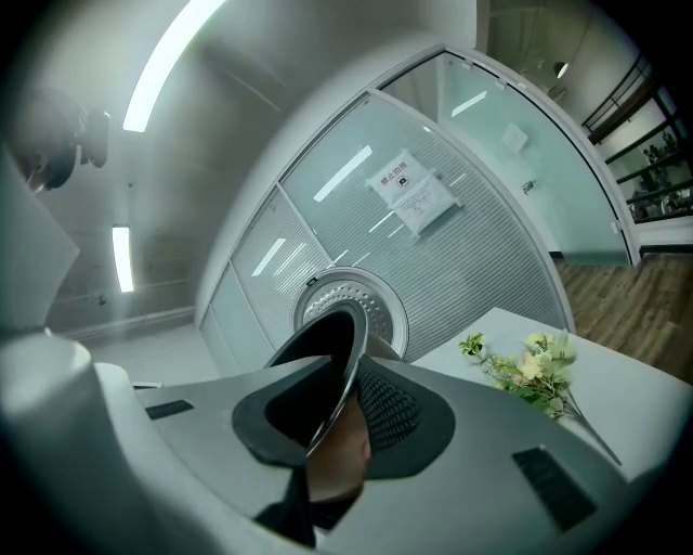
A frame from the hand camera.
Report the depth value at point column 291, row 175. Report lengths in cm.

124.1cm

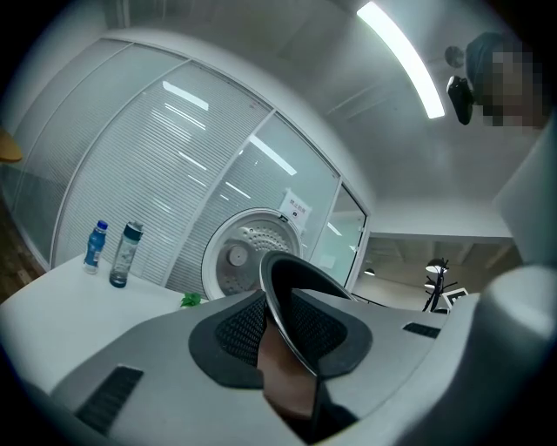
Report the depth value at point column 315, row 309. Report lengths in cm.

7.6cm

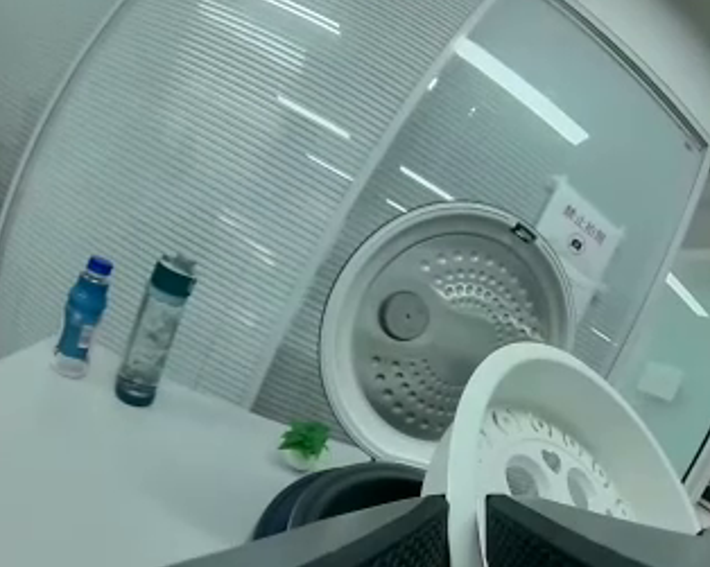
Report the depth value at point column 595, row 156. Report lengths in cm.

98.0cm

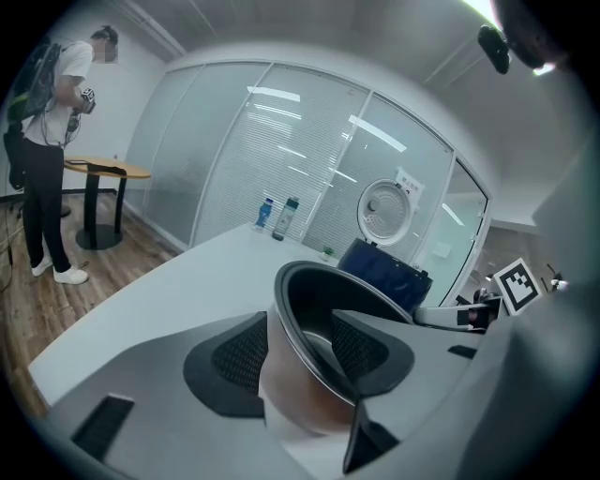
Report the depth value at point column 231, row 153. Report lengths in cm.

115.7cm

